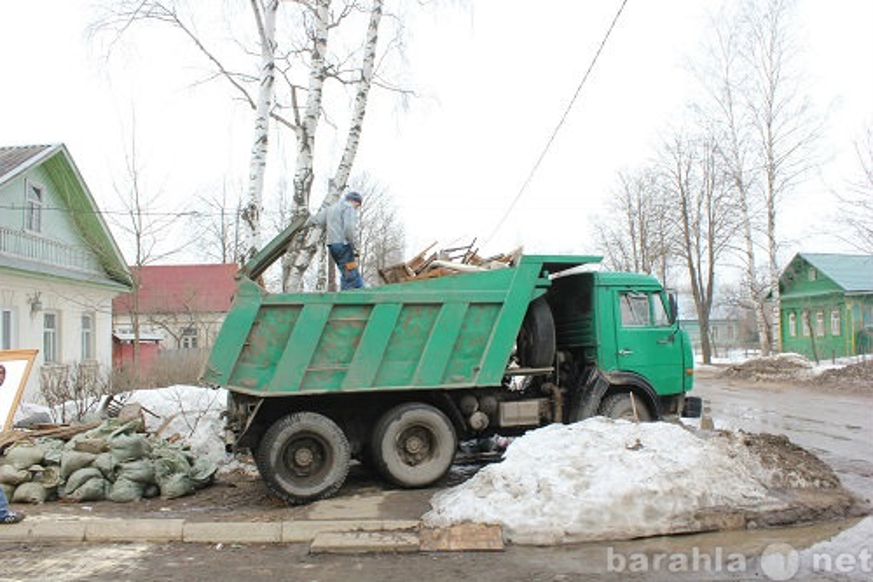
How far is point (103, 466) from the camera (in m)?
7.445
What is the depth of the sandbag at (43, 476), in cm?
738.3
